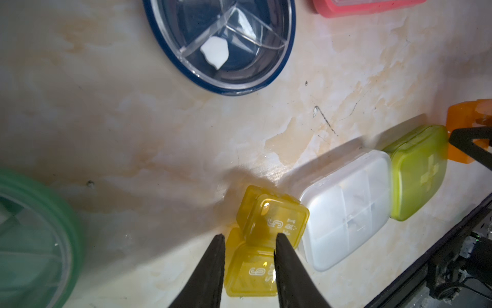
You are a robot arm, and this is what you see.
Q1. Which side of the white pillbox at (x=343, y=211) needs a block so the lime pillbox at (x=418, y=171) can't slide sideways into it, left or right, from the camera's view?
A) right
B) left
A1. A

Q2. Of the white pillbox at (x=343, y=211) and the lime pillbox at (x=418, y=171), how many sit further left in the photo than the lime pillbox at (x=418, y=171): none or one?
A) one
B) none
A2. A

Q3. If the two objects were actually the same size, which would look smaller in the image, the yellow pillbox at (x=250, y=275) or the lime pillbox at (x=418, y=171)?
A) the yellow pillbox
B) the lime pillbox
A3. B

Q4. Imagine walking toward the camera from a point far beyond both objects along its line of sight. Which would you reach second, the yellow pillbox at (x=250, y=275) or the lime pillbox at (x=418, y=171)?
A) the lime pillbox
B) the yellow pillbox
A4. B

